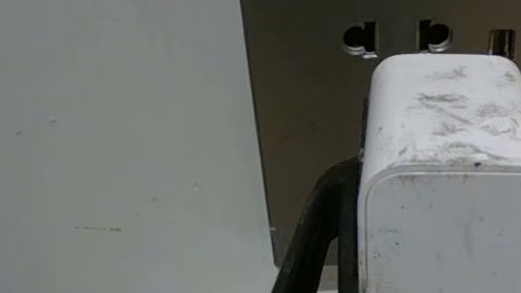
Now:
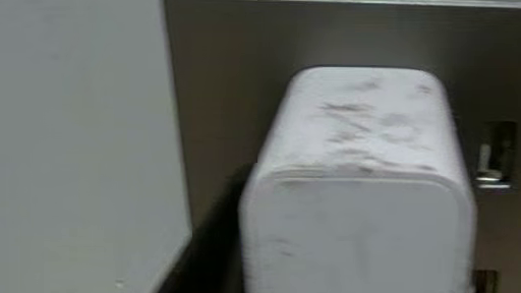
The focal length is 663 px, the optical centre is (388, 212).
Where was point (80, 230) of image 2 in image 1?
[160, 145]
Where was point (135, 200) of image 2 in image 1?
[205, 117]
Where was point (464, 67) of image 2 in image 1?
out of view
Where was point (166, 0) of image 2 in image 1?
out of view
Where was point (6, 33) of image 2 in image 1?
out of view
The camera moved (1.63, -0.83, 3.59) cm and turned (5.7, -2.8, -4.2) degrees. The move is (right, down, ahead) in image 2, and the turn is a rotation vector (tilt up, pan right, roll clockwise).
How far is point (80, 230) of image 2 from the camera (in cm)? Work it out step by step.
Same point in image 1: (160, 145)
Lens distortion: small
Without the rotation = (160, 145) rotated by (-5.7, 2.8, 4.2) degrees = (200, 197)
Parallax in x = 200 - 80 = 120 px
Pixels from centre = 200 - 388 = -188 px
Depth = (focal length * move right - pixels from centre * move ahead) / parallax = (663 * 1.63 - (-188) * 3.59) / 120 = (1080.69 - (-674.92)) / 120 = 1755.61 / 120 = 14.6 cm
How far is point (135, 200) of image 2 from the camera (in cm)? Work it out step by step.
Same point in image 1: (205, 117)
Lens distortion: small
Without the rotation = (205, 117) rotated by (-5.7, 2.8, 4.2) degrees = (246, 173)
Parallax in x = 246 - 135 = 111 px
Pixels from centre = 246 - 388 = -142 px
Depth = (focal length * move right - pixels from centre * move ahead) / parallax = (663 * 1.63 - (-142) * 3.59) / 111 = (1080.69 - (-509.78)) / 111 = 1590.47 / 111 = 14.3 cm
